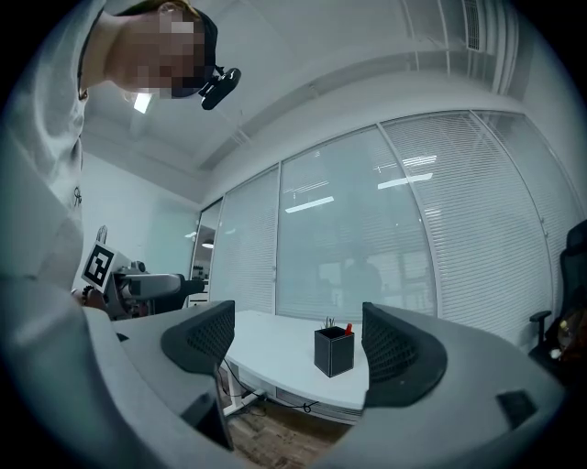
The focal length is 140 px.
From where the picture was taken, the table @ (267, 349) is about 0.438 m away.
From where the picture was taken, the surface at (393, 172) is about 0.812 m away.
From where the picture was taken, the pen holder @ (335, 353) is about 0.296 m away.
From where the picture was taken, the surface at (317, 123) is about 1.348 m away.
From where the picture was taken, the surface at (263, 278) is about 1.158 m away.
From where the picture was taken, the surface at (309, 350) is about 0.439 m away.
